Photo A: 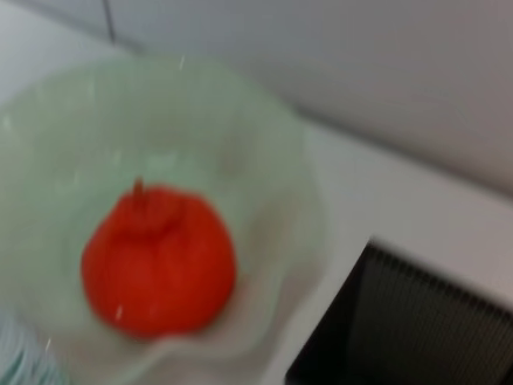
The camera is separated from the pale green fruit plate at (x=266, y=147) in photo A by 41.9cm.
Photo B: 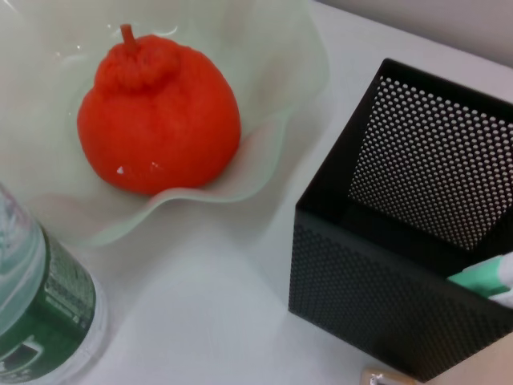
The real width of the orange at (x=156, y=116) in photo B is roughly 8.0cm.
